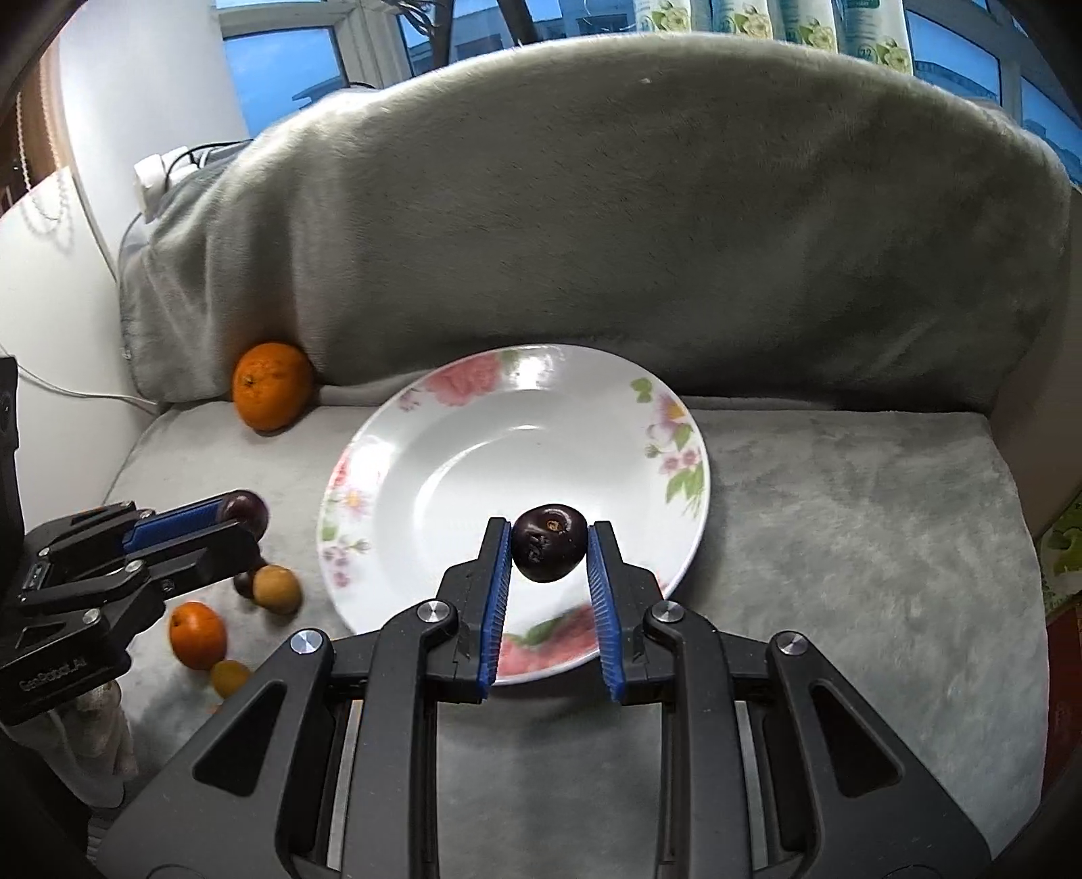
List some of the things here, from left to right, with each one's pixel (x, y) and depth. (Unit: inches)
1. orange fruit: [273, 383], 10.4 in
2. yellow-brown round fruit: [276, 589], 6.5 in
3. white floral plate: [507, 433], 8.9 in
4. gray plush blanket: [717, 215], 6.1 in

